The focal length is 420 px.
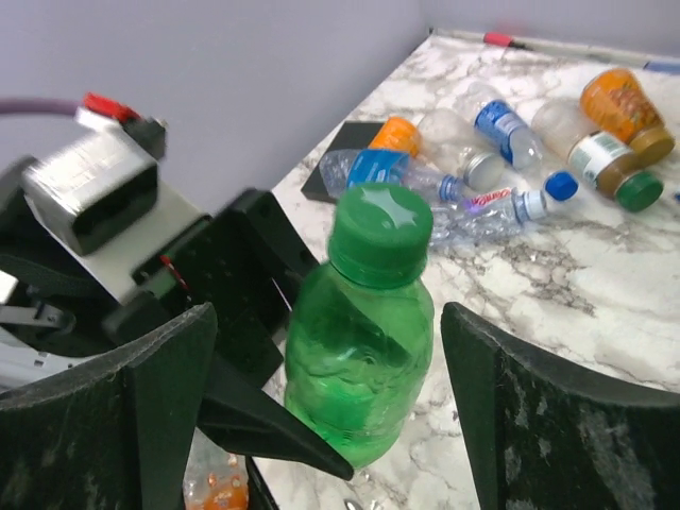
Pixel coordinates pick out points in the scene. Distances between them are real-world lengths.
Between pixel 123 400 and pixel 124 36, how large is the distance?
0.65m

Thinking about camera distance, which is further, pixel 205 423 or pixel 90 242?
pixel 205 423

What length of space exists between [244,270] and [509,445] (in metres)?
0.16

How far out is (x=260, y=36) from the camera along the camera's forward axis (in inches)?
26.80

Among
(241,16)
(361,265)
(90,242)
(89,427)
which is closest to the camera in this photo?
(89,427)

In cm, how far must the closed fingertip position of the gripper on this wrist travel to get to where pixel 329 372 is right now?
2.3

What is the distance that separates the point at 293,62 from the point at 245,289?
0.63 m

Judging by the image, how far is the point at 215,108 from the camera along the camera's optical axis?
27.39 inches

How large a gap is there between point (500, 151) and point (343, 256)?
0.47 m

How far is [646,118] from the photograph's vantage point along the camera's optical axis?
17.48 inches

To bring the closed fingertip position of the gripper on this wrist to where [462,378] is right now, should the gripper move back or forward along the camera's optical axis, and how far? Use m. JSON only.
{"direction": "back", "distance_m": 0.026}

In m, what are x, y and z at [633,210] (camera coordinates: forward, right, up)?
(0.439, 0.310, 0.050)

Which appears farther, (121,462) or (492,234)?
(492,234)

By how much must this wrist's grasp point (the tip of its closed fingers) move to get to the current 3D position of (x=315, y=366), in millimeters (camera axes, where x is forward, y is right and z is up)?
(5, -5, -21)

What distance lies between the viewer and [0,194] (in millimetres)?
203

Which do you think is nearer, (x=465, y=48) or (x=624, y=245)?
(x=624, y=245)

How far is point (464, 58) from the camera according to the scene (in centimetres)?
72.2

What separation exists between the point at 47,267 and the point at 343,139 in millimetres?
561

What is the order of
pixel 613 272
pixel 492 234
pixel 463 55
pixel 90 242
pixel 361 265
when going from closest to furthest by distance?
pixel 361 265 → pixel 90 242 → pixel 613 272 → pixel 492 234 → pixel 463 55

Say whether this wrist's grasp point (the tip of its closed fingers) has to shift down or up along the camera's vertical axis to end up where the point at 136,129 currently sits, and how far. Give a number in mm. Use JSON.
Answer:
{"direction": "up", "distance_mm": 72}

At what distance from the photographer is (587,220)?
466 mm

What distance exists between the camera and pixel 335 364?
150 mm

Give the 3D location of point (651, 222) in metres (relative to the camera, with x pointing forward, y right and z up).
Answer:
(0.432, 0.324, 0.037)

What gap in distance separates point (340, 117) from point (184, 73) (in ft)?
1.03

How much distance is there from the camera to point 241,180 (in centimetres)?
78.5

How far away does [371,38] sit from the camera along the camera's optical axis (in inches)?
31.37

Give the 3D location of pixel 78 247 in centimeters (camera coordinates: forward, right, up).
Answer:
(16.5, -10.6, 0.4)
